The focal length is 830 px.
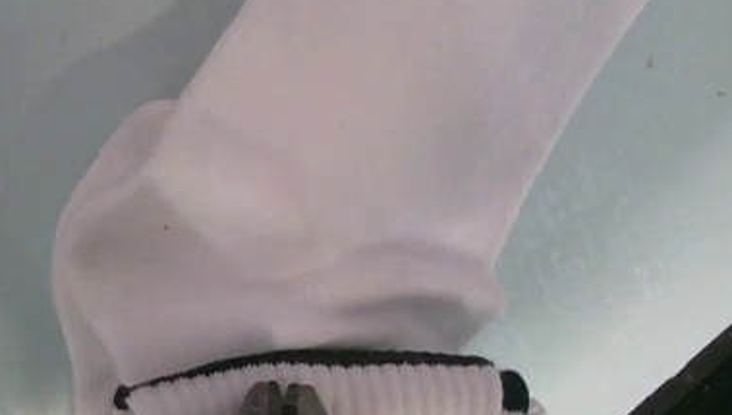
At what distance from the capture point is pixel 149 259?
0.471 ft

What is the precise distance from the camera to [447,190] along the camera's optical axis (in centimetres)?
17.5

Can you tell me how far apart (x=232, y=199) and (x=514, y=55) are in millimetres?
69

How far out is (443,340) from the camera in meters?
0.177

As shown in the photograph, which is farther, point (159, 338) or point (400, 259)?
point (400, 259)

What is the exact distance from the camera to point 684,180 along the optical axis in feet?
0.716

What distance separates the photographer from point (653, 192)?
8.41 inches

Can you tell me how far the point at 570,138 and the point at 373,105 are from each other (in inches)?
2.18

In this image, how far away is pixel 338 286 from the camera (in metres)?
0.160

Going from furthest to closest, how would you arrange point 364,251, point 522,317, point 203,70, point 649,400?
1. point 649,400
2. point 522,317
3. point 364,251
4. point 203,70

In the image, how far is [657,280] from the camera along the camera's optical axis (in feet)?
0.734

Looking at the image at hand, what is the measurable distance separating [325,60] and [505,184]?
0.172ft

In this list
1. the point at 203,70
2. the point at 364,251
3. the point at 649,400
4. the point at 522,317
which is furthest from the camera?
the point at 649,400

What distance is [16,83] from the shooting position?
131 millimetres

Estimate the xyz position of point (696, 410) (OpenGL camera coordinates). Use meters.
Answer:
(0.101, -0.063, -0.260)

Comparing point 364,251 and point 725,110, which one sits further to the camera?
point 725,110

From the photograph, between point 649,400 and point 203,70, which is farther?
point 649,400

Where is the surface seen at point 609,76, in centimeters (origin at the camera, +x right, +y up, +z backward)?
(5.4, 2.9, -19.6)

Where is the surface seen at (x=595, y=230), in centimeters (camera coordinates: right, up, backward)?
(5.5, -0.6, -20.7)

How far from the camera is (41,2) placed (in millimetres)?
130

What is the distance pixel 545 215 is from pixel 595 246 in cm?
2.0

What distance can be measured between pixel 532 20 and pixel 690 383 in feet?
0.451

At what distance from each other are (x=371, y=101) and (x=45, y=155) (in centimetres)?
6.1
